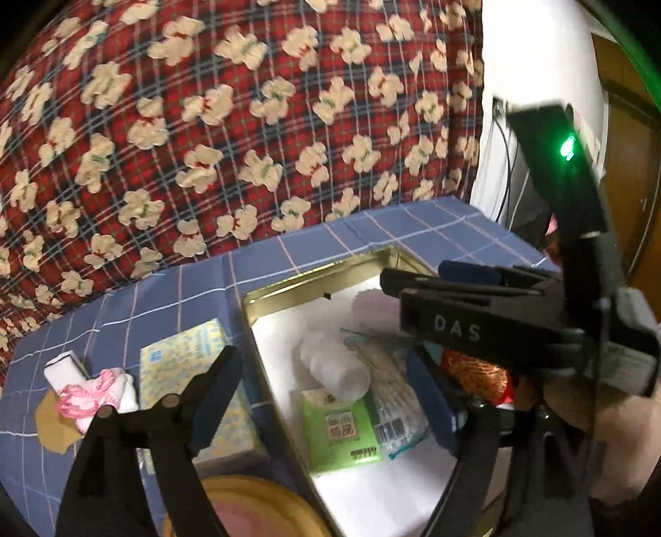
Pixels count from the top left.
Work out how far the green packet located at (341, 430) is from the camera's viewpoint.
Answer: 15.6 cm
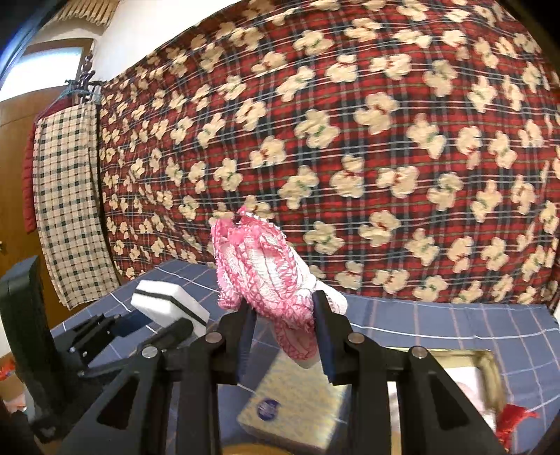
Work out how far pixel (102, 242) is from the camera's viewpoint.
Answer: 74.8 cm
